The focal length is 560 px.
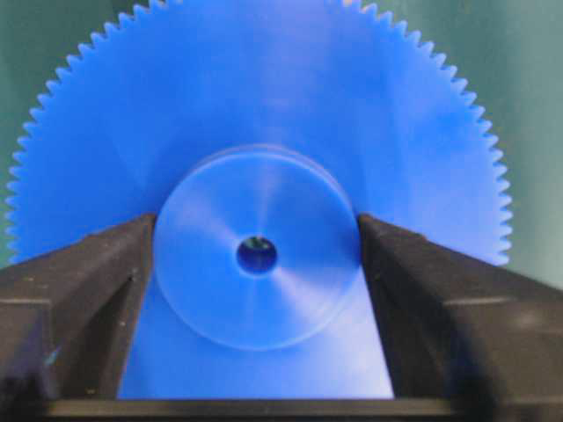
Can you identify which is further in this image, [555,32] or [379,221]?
[555,32]

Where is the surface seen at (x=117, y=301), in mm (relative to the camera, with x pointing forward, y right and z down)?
(138, -38, 23)

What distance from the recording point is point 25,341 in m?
0.087

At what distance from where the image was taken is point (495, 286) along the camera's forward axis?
0.104 m

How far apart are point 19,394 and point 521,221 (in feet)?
0.700

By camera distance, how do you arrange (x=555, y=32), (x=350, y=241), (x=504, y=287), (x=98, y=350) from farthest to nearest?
(x=555, y=32), (x=350, y=241), (x=98, y=350), (x=504, y=287)

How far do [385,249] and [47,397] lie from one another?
0.259ft

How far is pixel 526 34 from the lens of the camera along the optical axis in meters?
0.215

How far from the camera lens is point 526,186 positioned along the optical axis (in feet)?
0.770

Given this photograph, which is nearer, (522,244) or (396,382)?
(396,382)

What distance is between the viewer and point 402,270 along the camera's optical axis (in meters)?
0.122

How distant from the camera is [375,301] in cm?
14.5

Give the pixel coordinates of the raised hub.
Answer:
[256, 201]

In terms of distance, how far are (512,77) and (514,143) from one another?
27 millimetres

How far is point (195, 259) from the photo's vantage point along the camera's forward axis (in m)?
0.167

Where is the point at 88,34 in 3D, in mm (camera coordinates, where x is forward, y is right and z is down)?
(230, -75, -71)

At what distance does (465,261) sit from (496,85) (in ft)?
0.423

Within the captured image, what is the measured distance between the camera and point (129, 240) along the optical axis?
0.446 feet
